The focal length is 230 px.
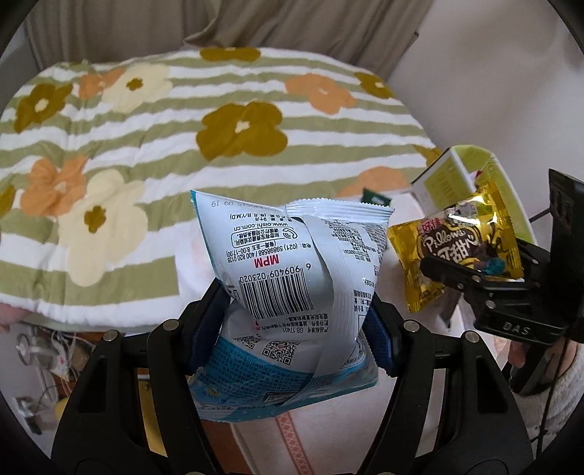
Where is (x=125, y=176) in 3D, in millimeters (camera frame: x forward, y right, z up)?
(420, -397, 114)

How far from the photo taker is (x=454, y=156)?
10.75 inches

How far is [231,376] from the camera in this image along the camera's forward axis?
7.6 centimetres

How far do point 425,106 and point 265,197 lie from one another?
112.6cm

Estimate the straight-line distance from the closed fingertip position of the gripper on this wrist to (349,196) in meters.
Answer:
0.451

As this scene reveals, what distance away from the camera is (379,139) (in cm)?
73.2

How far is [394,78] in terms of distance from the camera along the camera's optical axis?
1116 millimetres

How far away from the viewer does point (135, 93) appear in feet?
1.733

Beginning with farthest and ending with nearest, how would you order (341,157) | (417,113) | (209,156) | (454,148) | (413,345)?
(417,113), (341,157), (209,156), (454,148), (413,345)

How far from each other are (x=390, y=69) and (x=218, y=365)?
1.603 m

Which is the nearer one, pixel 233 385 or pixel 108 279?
pixel 233 385

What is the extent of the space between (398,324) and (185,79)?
894 mm

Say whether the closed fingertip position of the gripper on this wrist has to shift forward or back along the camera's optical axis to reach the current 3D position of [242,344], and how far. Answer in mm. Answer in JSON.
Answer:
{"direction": "back", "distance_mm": 49}

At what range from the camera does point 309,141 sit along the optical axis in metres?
0.632

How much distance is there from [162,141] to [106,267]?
1.137 feet

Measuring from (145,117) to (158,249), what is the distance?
1.442 feet

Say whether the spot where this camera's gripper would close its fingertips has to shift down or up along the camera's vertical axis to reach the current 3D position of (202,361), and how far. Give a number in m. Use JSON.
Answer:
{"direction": "down", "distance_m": 0.018}

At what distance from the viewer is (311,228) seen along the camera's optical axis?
0.088 metres

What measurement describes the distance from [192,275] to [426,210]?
1.274 ft

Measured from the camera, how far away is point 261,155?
0.552 meters

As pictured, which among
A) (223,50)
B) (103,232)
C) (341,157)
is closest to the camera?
(103,232)

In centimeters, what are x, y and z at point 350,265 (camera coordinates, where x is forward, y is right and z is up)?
(8.2, 2.2, -1.6)

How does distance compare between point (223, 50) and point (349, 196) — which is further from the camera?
point (223, 50)

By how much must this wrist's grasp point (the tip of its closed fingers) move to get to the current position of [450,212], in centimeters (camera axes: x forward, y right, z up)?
(2.1, 13.2, 4.5)

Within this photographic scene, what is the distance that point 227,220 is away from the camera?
86mm

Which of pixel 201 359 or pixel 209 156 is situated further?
pixel 209 156

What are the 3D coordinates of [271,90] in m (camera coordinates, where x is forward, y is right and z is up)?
(0.700, -0.074, 0.478)
